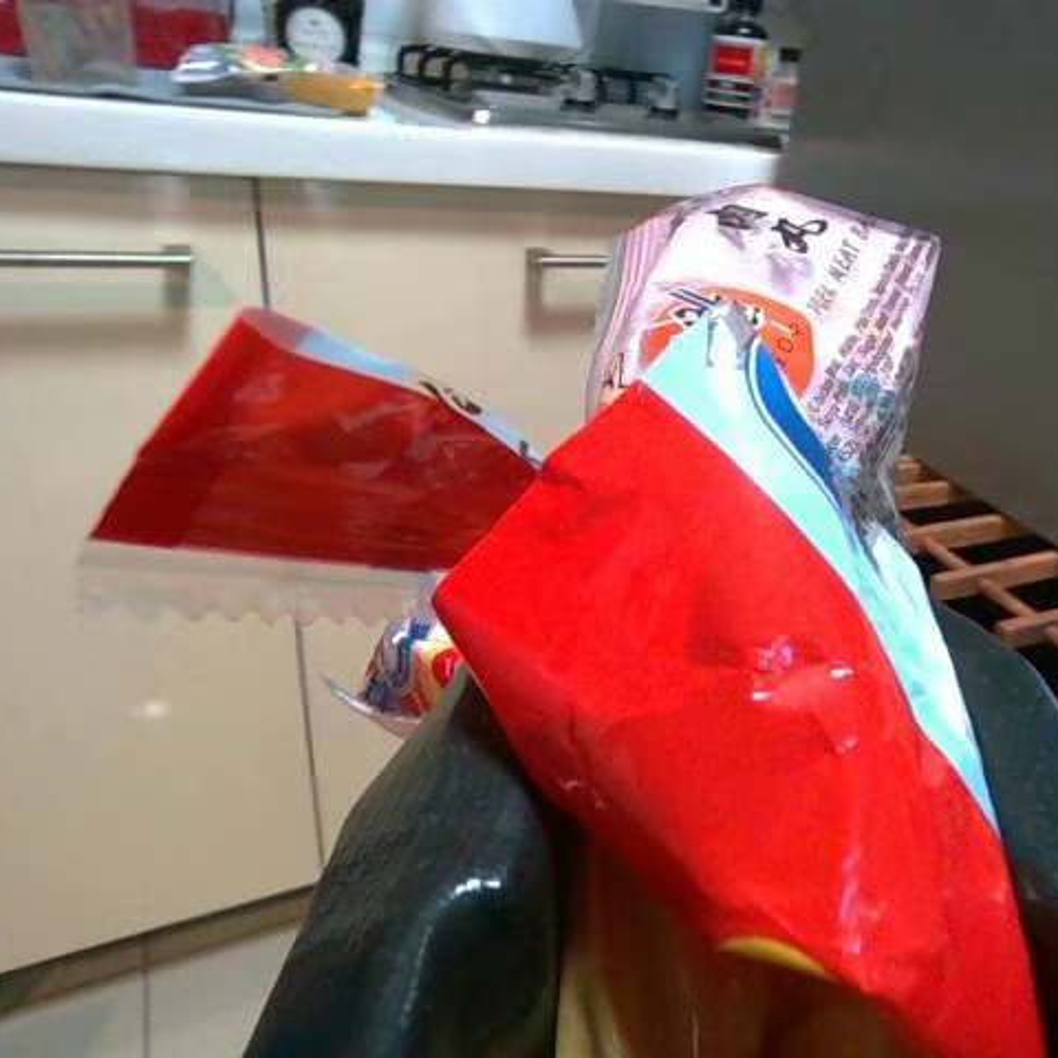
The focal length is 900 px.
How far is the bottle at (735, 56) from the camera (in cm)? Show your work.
Real size ≈ 5.7 cm
Edge pixels: (711, 52), (763, 61)
Apparent size = √((763 − 711)² + (61 − 52)²) = 53 px
Distance = focal length × real size / apparent size = 900 × 5.7 / 53 = 96.8 cm
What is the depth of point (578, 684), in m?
0.059
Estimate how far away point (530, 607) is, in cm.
6.2
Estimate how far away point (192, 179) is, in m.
0.563
